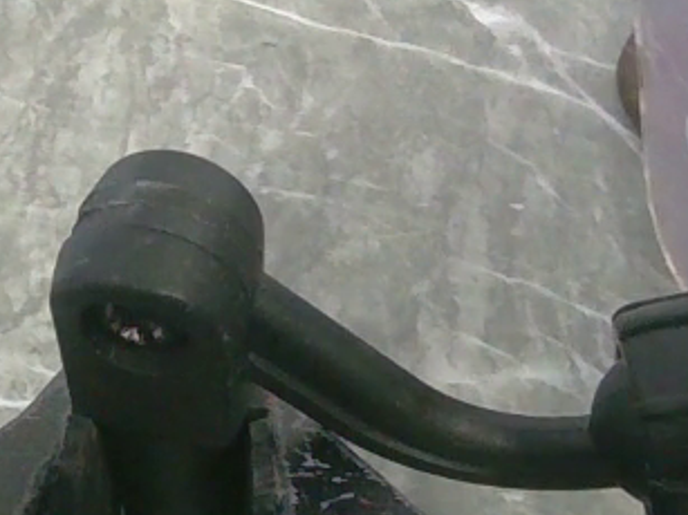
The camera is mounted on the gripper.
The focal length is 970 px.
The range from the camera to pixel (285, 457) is 9.8 cm.
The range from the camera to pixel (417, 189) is 29.3 cm.
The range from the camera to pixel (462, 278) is 27.5 cm.
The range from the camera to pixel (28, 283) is 26.2 cm.
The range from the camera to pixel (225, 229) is 9.3 cm.
